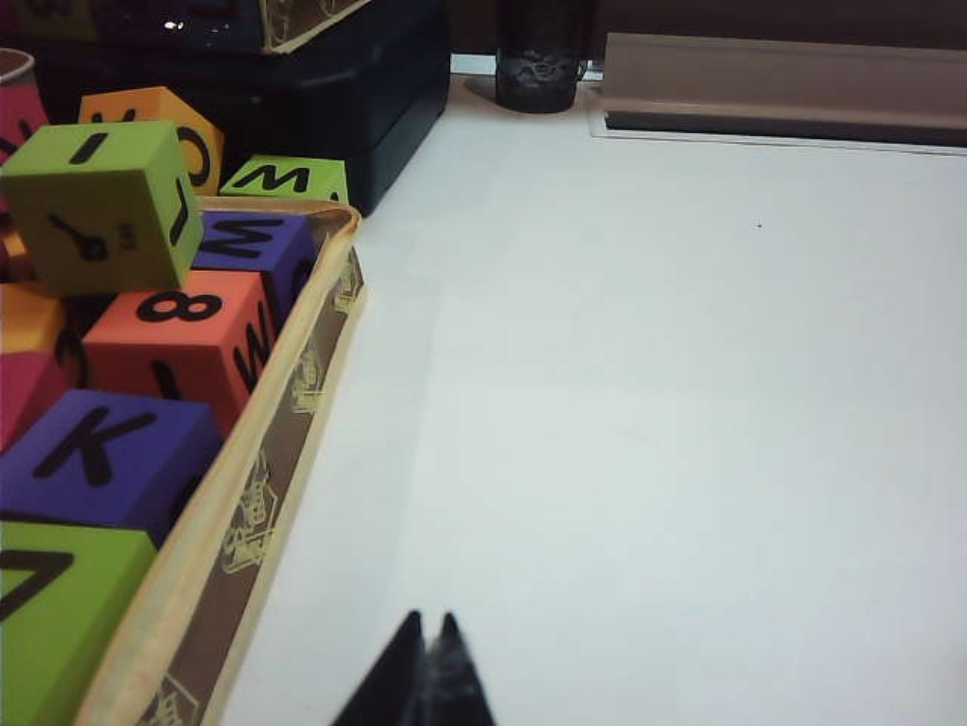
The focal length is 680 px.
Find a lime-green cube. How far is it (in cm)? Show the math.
Pixel: (101, 204)
Opposite edges: (95, 124), (107, 293)
Apparent size = sqrt((107 - 95)^2 + (293 - 124)^2) = 169 px
Physical size: about 6.7 cm
Depth = focal length * physical size / apparent size = 680 * 6.7 / 169 = 27.0 cm
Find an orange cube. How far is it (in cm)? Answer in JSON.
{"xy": [197, 341], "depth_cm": 25.0}
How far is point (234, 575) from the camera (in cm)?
21.4
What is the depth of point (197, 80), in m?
0.381
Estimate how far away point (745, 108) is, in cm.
65.0
